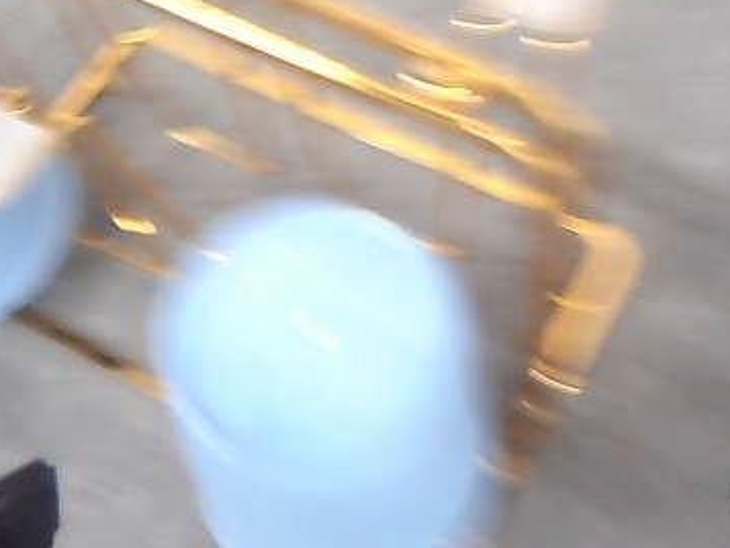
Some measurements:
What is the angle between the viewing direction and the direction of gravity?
24°
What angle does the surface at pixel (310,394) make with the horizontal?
8°
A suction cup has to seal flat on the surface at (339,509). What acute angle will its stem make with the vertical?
84°
